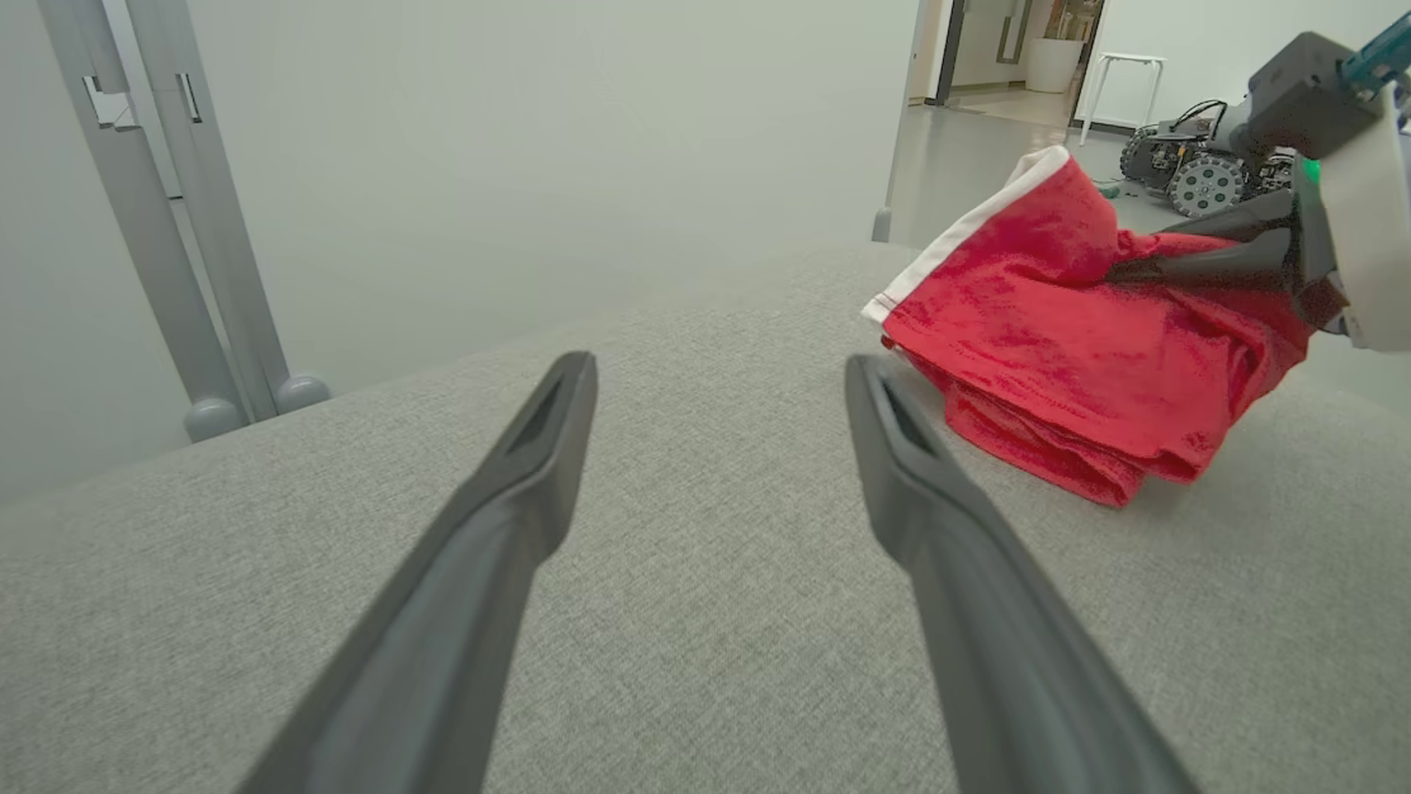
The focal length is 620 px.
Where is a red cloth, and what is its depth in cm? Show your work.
Pixel: (1099, 377)
Edges: (960, 220), (1217, 449)
Apparent span = sqrt((1217 - 960)^2 + (449 - 220)^2) = 344 px
Actual span ≈ 14.8 cm
Depth = focal length * actual span / apparent span = 620 * 14.8 / 344 = 26.7 cm
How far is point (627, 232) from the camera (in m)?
0.754
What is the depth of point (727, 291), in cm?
45.5
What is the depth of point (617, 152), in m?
0.702
